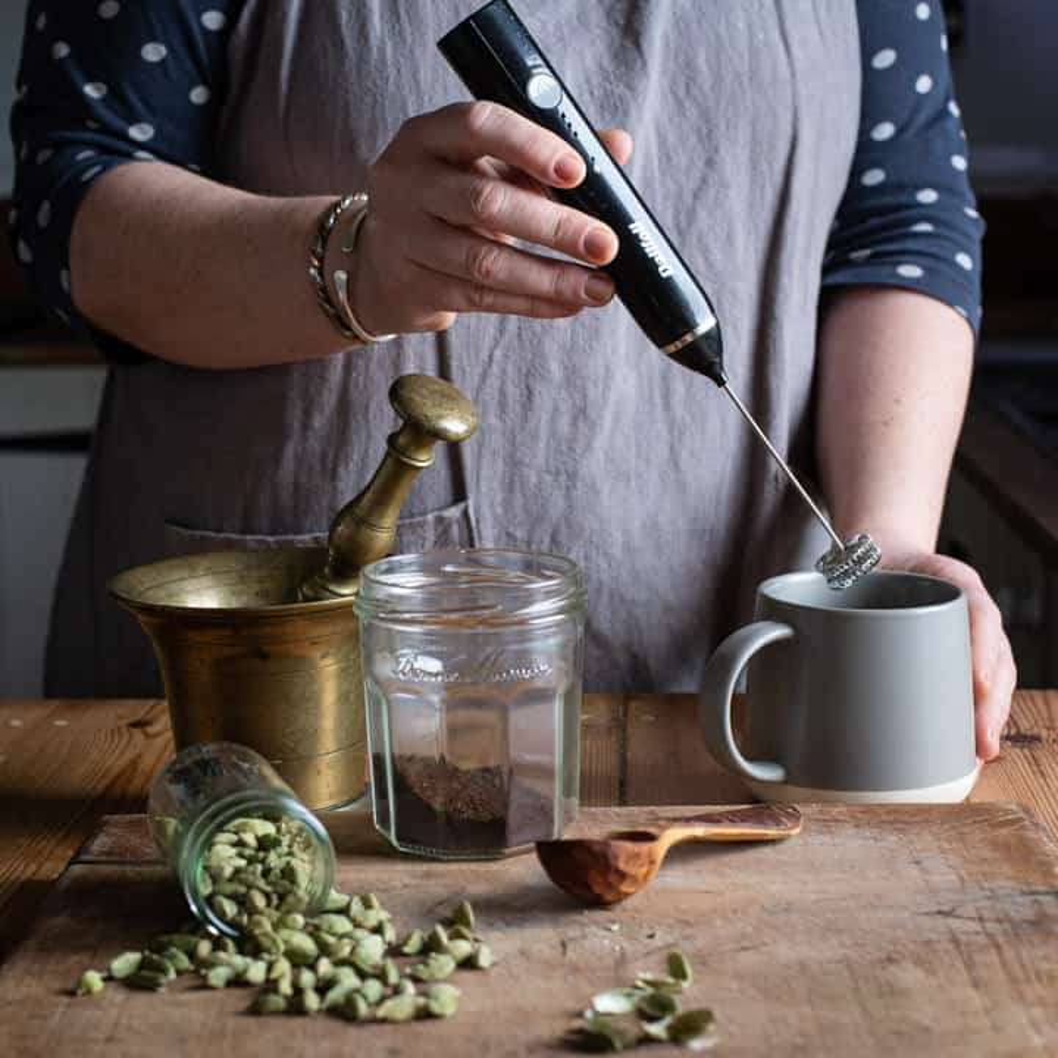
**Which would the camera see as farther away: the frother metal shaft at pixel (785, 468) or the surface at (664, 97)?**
surface at (664, 97)

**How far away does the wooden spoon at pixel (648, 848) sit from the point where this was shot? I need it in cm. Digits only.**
96.5

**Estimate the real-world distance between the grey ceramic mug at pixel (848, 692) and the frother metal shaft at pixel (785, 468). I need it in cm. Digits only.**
11.9

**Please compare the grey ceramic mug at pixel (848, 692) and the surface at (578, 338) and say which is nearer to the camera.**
grey ceramic mug at pixel (848, 692)

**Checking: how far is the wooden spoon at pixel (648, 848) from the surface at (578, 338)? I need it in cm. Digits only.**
41.2

